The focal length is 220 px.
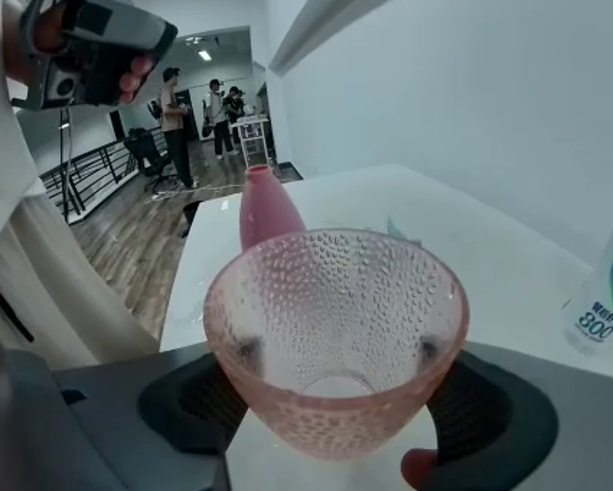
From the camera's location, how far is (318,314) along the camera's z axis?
104 mm

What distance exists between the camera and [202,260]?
1.191 ft

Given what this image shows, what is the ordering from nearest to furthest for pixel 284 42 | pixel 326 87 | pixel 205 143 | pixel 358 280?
pixel 358 280 → pixel 326 87 → pixel 284 42 → pixel 205 143

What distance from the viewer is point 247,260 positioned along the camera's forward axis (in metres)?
0.083

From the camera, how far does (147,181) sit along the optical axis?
384.4cm

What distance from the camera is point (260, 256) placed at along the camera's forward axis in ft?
0.281

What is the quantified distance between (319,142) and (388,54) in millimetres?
1119

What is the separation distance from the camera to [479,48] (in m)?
0.282

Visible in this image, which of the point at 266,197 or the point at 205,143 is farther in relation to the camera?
the point at 205,143

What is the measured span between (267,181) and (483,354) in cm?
20.8

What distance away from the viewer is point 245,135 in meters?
3.460

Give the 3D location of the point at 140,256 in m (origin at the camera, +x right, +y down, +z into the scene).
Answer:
(-1.556, 0.113, 1.845)

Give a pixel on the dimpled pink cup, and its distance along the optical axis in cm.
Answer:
(335,329), 10.5 cm

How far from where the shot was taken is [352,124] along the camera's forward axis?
101.2cm

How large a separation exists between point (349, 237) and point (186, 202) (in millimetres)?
3154

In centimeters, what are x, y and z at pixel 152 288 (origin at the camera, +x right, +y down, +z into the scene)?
(-116.0, 32.3, 149.6)

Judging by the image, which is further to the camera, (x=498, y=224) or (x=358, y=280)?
(x=498, y=224)

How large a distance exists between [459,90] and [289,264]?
61.3 centimetres
